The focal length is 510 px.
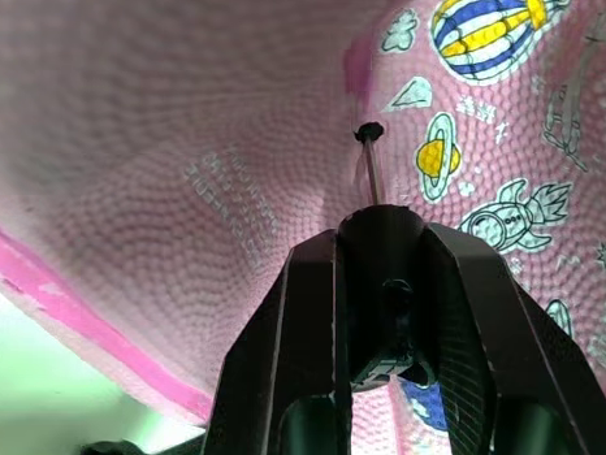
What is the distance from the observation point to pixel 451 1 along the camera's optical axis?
0.098 meters

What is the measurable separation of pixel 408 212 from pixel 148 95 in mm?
48

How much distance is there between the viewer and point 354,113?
107 mm

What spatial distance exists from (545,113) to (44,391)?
152 millimetres

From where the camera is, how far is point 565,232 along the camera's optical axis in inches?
3.68

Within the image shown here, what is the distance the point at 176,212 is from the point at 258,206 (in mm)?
23

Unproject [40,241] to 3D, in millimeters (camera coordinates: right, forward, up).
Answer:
(-36, 71, -2)

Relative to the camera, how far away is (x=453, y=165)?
0.109m

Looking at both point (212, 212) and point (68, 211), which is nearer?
point (68, 211)

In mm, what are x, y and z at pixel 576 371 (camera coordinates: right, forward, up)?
(33, 60, -18)

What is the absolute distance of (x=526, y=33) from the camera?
9.4cm

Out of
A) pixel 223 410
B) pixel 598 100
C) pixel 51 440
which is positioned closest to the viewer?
pixel 223 410

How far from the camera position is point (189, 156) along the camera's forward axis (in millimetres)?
82

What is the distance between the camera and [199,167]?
0.285ft

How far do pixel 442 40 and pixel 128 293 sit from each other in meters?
0.078

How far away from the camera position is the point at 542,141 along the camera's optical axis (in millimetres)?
96

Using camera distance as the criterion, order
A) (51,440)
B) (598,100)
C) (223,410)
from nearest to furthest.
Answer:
(223,410) < (598,100) < (51,440)

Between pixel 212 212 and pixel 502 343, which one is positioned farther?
pixel 212 212

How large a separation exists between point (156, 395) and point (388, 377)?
4.2 cm

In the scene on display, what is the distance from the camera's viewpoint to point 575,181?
0.298 feet

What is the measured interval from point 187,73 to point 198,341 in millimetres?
50

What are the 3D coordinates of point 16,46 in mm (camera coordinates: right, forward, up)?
(-37, 66, 23)

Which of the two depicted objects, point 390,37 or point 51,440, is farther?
point 51,440
